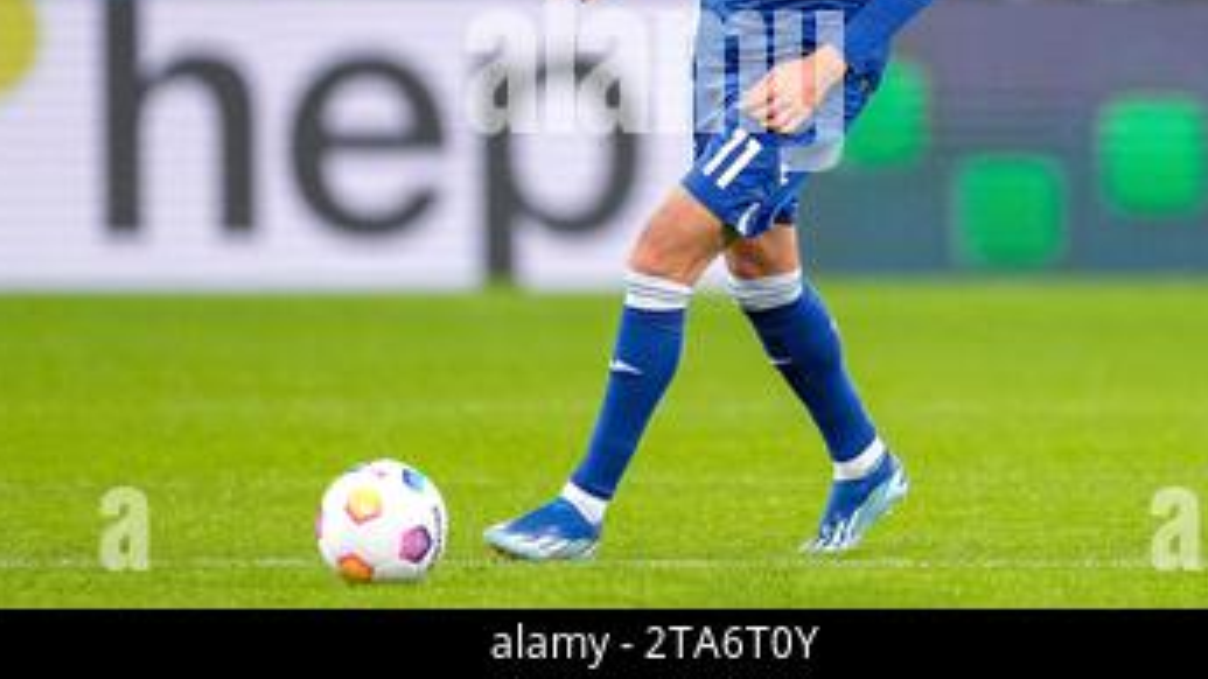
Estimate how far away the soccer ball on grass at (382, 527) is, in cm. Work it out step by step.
Endpoints: (315, 520), (448, 520)
Real span ≈ 27.8 cm
Span in pixels = 448 − 315 = 133 px
Focal length ≈ 3780 px
Depth = focal length × real span ÷ span in pixels = 3780 × 27.8 ÷ 133 = 790.1 cm
